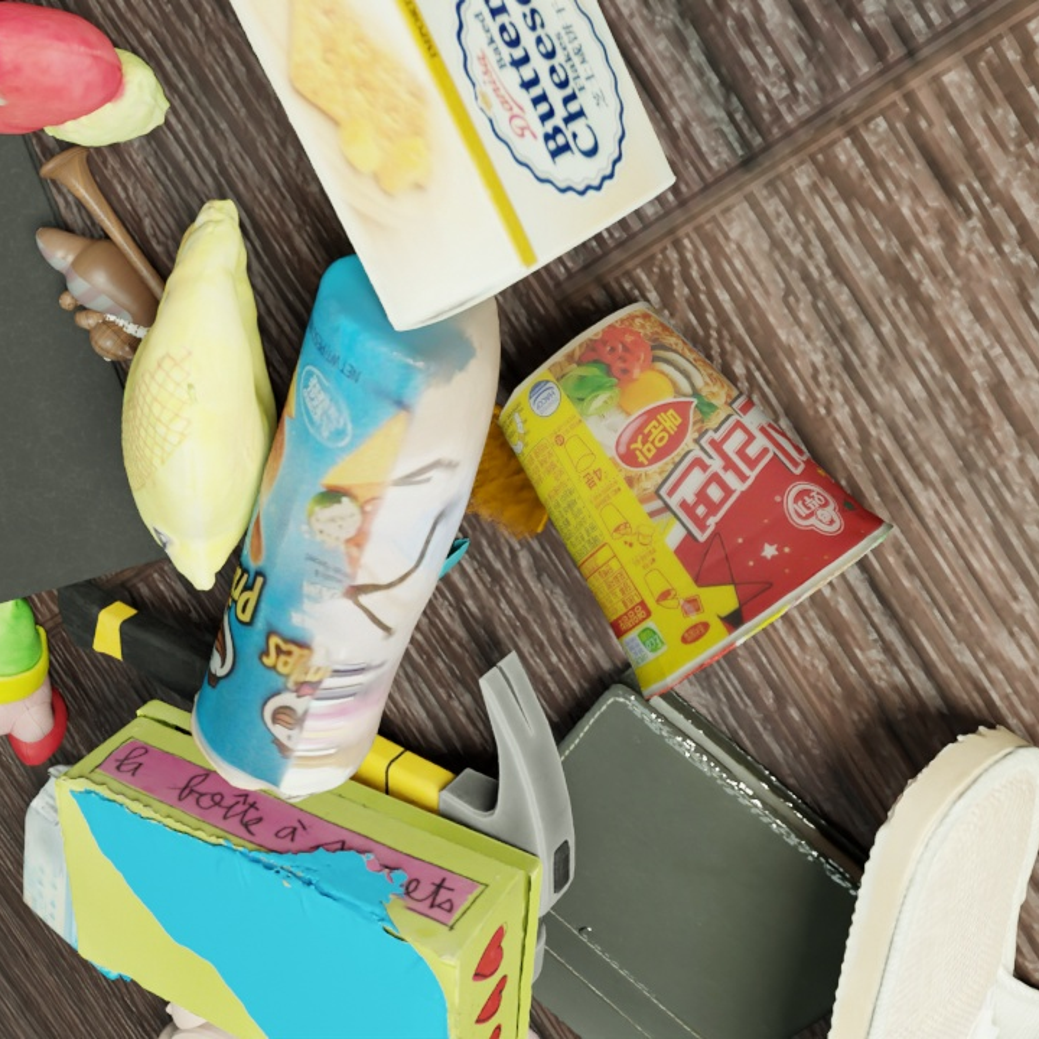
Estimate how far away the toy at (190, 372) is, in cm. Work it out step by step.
Edge pixels: (236, 206), (155, 537)
True size parallel to the image plane ≈ 13.9 cm
Apparent size = √((236 − 155)² + (537 − 206)²) = 341 px
Focal length ≈ 1320 px
Distance from the camera = focal length × true size / apparent size = 1320 × 13.9 / 341 = 53.8 cm
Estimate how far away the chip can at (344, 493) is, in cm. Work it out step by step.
Edge pixels: (420, 327), (282, 796)
True size parallel to the image plane ≈ 19.0 cm
Apparent size = √((420 − 282)² + (796 − 327)²) = 489 px
Distance from the camera = focal length × true size / apparent size = 1320 × 19.0 / 489 = 51.3 cm
